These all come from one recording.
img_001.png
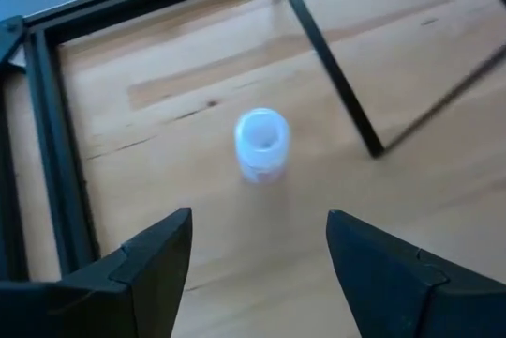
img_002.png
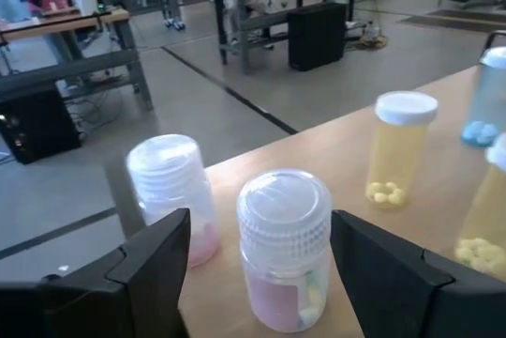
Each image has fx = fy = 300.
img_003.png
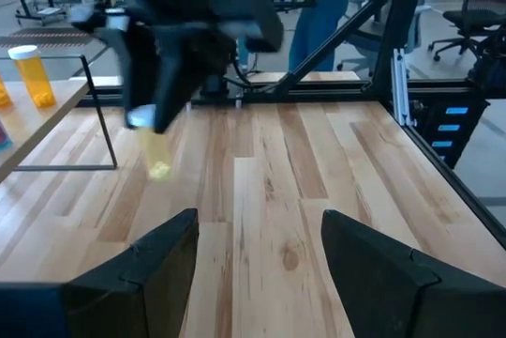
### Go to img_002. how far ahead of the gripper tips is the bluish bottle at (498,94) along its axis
about 4.1 inches

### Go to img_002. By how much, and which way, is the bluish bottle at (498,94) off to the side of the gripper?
right by 6.2 inches

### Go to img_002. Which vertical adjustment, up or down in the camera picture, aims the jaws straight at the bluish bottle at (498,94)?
up

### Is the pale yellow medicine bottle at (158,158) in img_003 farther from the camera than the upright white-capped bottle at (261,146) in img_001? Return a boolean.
true

